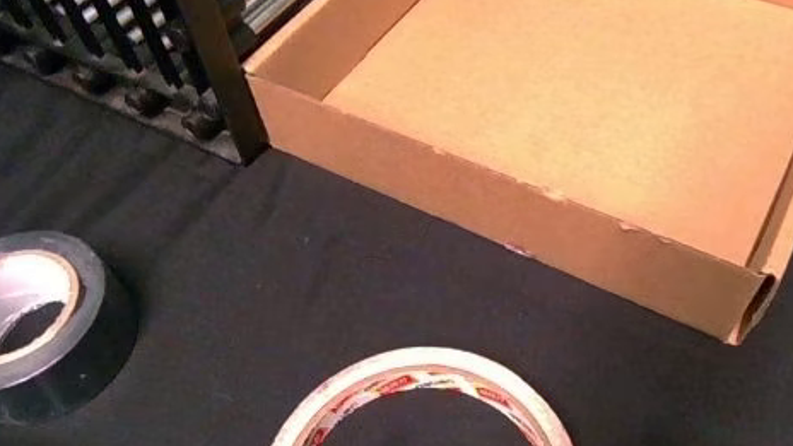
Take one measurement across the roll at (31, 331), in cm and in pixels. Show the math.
Actual size ≈ 6.3 cm
Opposite edges: (31, 233), (31, 422)
Size in the image = 422 - 233 = 189 px
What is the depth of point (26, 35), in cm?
29.8
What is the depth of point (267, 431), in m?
0.21
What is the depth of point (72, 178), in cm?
27.2
